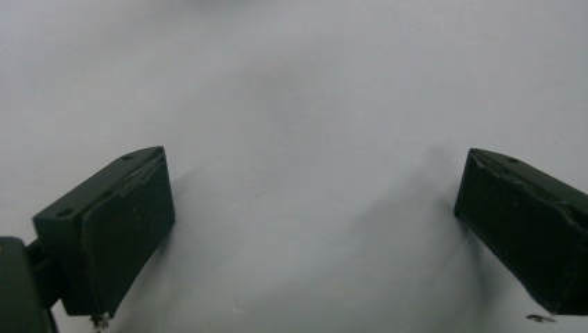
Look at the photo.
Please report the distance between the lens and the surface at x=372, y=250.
approx. 9.3 cm

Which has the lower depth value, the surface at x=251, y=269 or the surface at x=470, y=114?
the surface at x=251, y=269

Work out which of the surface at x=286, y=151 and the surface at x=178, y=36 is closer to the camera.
the surface at x=286, y=151

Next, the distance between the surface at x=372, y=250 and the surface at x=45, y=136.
approx. 12.0 cm

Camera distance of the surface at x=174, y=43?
approx. 12.5 cm

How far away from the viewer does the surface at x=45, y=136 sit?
approx. 10.6 cm

